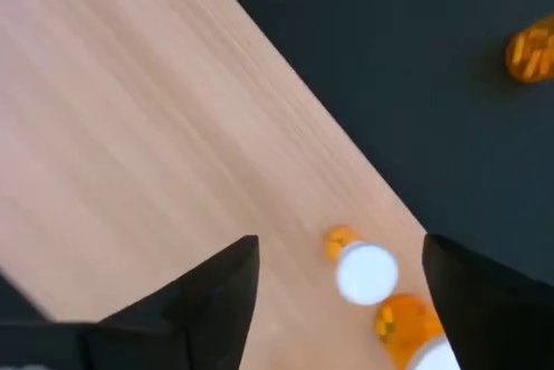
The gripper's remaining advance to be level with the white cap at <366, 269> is 4 cm.
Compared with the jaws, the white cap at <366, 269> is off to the right.
